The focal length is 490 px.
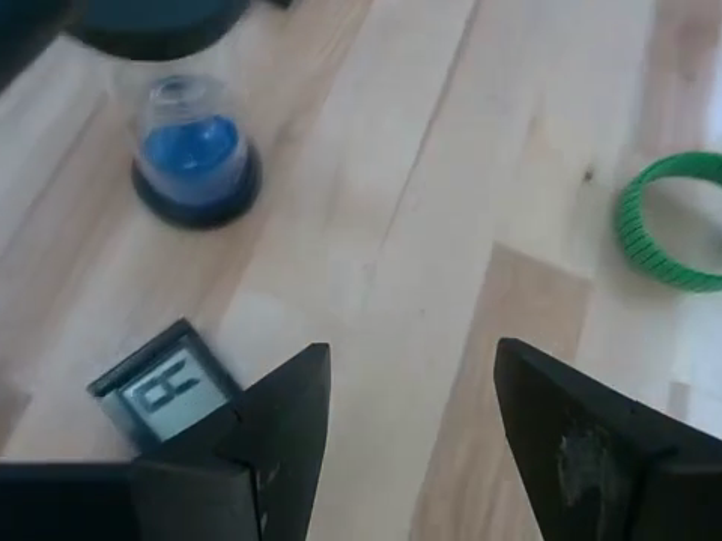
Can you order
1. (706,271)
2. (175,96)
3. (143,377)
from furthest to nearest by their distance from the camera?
(706,271) > (175,96) > (143,377)

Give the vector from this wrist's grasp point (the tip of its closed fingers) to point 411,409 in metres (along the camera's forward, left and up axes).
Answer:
(0.068, -0.005, -0.031)

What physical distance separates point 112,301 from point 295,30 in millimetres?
135

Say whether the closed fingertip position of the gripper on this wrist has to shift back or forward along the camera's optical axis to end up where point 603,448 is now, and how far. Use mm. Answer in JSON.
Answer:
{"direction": "back", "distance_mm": 44}

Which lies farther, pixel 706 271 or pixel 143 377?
pixel 706 271

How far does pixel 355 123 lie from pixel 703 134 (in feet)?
0.582

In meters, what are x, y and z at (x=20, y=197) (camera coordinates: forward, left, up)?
(0.173, 0.120, 0.026)

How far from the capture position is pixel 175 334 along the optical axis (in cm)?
16.4

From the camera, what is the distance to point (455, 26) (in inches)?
9.00

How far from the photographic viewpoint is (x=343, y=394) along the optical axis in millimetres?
174

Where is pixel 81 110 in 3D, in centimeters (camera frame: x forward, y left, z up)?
(18.6, 10.5, 6.0)

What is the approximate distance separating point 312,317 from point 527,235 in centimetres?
9.7

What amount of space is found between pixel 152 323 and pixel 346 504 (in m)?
0.091

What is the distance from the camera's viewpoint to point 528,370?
0.087 metres

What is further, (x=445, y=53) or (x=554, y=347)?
(x=445, y=53)

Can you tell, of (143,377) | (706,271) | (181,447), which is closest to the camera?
(181,447)

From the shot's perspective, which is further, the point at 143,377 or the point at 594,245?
the point at 594,245

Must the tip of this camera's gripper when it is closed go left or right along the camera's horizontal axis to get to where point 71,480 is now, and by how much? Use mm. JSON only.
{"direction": "left", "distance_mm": 34}

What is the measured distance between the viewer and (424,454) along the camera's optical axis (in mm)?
173

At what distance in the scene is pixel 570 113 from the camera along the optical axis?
0.227m

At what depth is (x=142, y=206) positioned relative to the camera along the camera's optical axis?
18.0 cm

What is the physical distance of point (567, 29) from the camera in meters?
0.241

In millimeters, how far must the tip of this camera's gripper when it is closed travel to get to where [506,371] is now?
20

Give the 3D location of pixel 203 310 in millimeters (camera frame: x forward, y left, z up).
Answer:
(173, 55, -14)

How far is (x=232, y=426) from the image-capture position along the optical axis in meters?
0.067

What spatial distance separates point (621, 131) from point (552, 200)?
2.25 inches
